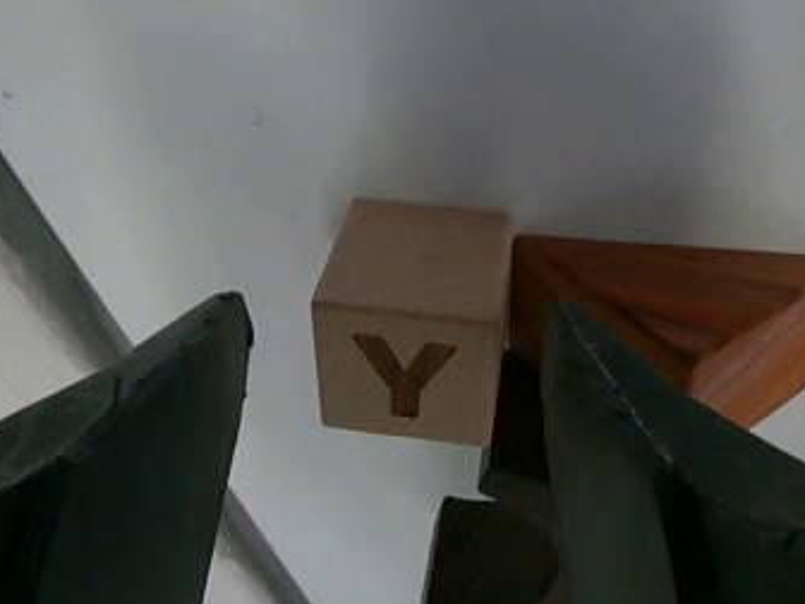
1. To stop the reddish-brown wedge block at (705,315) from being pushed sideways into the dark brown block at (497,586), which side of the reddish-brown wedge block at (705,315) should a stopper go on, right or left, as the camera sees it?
left
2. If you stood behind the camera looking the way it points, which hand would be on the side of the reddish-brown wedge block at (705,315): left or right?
right
